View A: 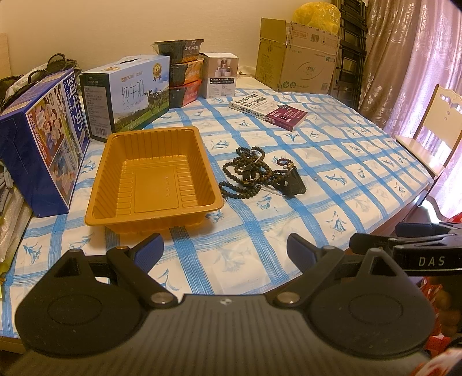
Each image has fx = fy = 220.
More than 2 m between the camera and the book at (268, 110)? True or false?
False
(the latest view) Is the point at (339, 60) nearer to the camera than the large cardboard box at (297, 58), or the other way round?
large cardboard box at (297, 58)
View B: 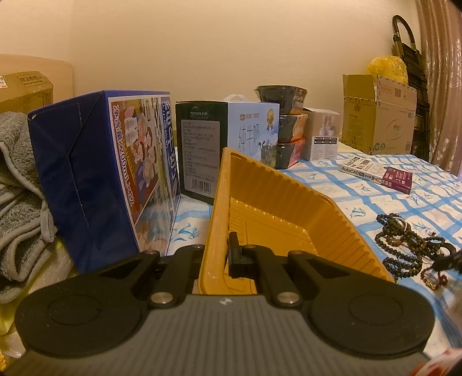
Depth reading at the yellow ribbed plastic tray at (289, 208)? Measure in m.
0.343
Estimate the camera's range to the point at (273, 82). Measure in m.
1.190
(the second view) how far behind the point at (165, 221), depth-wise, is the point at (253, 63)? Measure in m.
0.818
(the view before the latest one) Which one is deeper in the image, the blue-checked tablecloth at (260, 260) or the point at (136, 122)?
point at (136, 122)
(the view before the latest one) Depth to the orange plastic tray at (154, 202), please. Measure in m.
0.395
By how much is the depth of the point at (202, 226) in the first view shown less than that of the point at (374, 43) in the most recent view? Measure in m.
0.738
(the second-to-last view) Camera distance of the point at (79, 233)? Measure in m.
0.311
